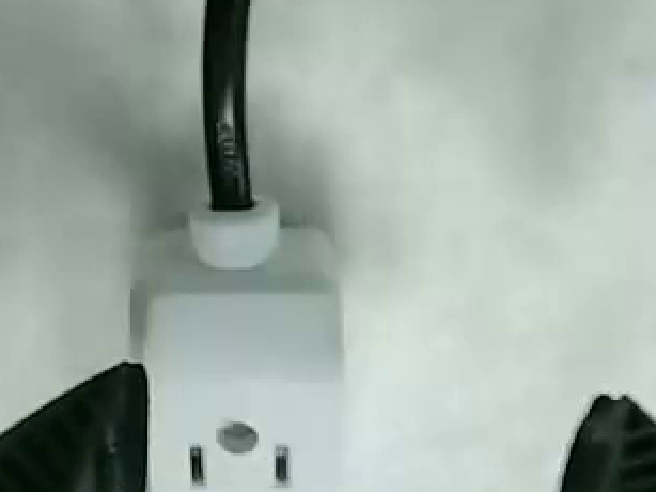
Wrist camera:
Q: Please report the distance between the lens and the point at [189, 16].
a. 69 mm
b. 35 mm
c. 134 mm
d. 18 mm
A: c
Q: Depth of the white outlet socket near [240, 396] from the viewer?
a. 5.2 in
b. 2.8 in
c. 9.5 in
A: a
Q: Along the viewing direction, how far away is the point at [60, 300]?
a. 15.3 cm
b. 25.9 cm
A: a
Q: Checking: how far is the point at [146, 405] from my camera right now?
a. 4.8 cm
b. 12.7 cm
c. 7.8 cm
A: b
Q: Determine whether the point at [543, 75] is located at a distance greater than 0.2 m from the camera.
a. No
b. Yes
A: a
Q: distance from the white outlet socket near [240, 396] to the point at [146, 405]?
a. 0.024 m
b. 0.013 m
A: b
